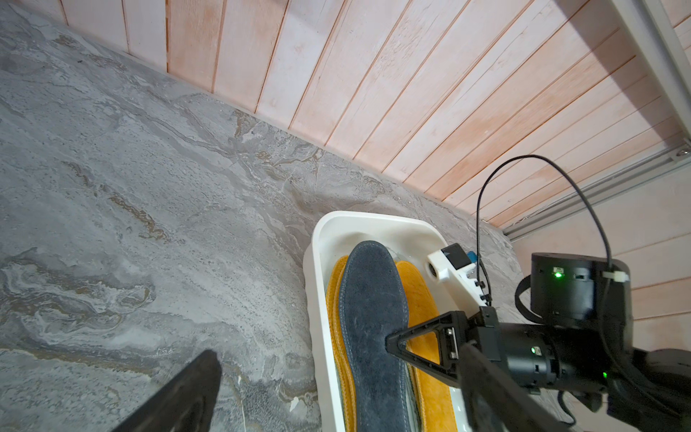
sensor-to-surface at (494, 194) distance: 61 cm
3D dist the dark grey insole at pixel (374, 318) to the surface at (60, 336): 28 cm
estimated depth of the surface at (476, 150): 50 cm
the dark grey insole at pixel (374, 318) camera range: 28 cm
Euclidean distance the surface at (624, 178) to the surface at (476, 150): 34 cm
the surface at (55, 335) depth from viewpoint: 19 cm
